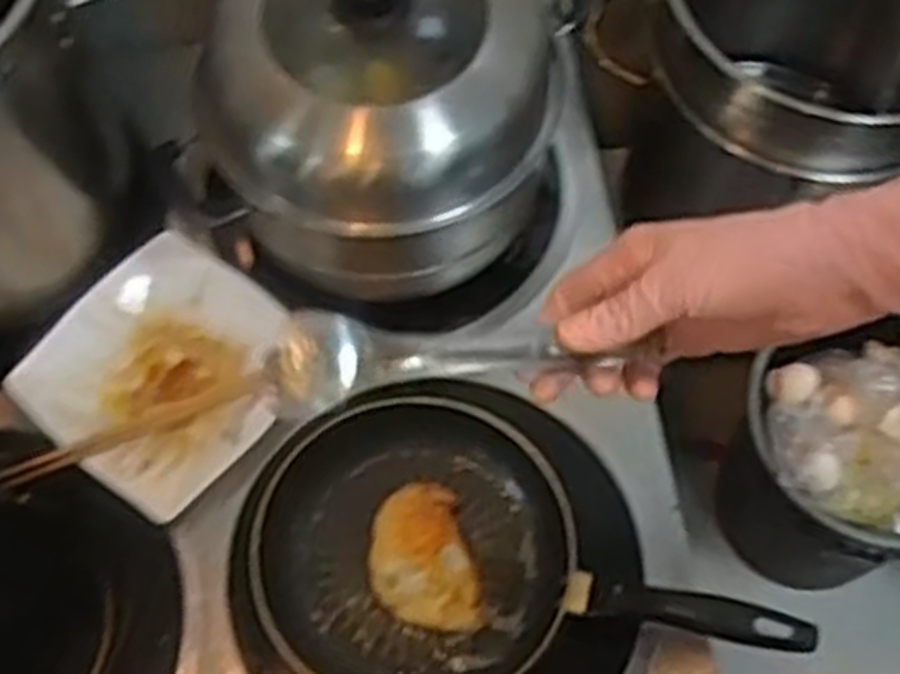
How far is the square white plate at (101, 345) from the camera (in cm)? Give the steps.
Edges: (264, 287), (89, 473)
Real span: about 21.3 cm
Apparent span = sqrt((264 - 89)^2 + (473 - 287)^2) = 255 px
Focal length: about 1160 px
Distance from the camera = focal length * real span / apparent span = 1160 * 21.3 / 255 = 96.9 cm
